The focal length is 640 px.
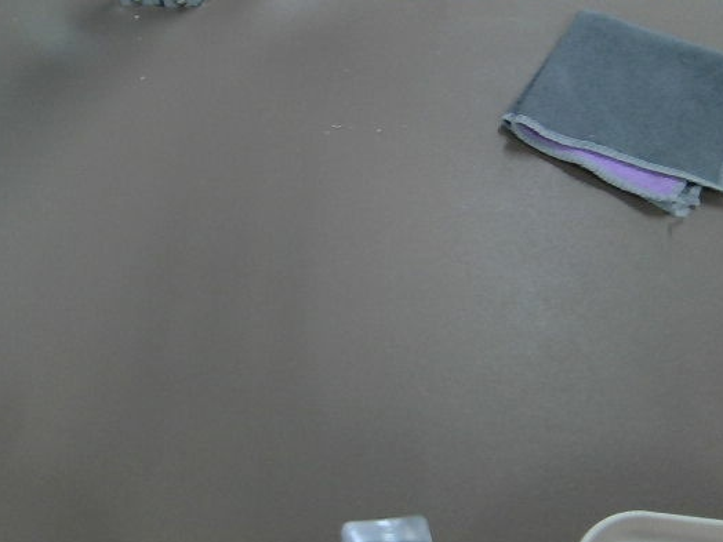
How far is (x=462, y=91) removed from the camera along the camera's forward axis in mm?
427

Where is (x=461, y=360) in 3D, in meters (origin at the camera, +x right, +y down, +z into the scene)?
(0.052, 0.047, 0.337)

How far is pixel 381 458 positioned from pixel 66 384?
172 mm

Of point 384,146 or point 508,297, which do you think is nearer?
point 508,297

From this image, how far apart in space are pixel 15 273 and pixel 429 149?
262 millimetres

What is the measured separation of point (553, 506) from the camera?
0.984 ft

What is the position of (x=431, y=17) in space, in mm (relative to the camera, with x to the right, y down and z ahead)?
(50, -183, 462)

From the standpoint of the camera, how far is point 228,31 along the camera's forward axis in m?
0.464

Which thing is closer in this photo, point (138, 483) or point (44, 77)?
point (138, 483)

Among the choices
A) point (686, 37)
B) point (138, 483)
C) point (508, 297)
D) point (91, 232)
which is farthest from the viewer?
point (686, 37)

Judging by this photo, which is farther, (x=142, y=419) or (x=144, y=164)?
(x=144, y=164)

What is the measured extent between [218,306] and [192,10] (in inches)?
9.87

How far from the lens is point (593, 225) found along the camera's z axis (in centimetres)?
37.4

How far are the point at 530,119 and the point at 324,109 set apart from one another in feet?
0.433

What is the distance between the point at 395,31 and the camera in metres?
0.457

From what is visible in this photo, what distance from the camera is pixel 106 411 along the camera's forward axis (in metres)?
0.329

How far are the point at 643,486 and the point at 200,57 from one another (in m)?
0.384

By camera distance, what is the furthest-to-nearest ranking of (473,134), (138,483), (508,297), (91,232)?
(473,134), (91,232), (508,297), (138,483)

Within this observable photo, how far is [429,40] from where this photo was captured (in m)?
0.451

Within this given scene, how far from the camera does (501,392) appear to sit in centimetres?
32.8

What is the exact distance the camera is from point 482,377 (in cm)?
33.2

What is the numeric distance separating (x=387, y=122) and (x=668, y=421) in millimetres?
239

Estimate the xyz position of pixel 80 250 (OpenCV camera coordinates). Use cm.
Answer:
(-16.8, -1.2, 37.7)
